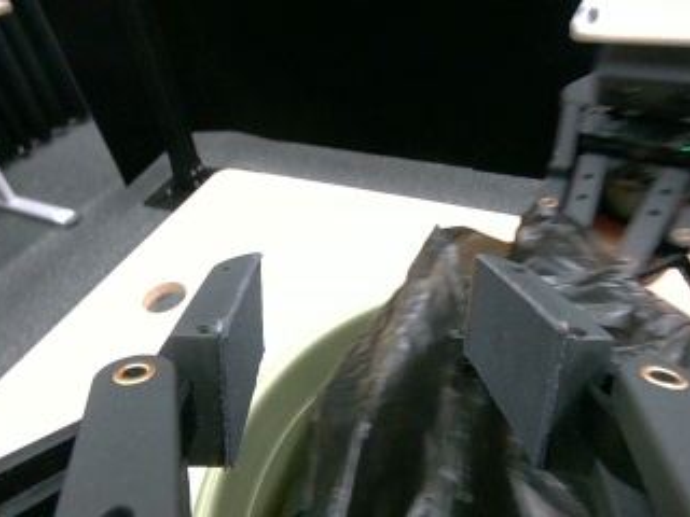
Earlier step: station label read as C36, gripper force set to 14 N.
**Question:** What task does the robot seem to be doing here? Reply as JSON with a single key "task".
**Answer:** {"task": "handling a black plastic bag at a round green container, possibly lining or emptying it"}

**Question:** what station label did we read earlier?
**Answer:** The station label was C36.

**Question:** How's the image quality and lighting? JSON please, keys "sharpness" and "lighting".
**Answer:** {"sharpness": "soft, with some motion blur", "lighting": "uneven, bright tabletop washed out and dark background"}

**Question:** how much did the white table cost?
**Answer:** Can't tell from a photo.

**Question:** Is the bin @ <300, 397> more than 140 mm from where the picture was taken? Write 1 for yes and 0 for no.
**Answer:** 1

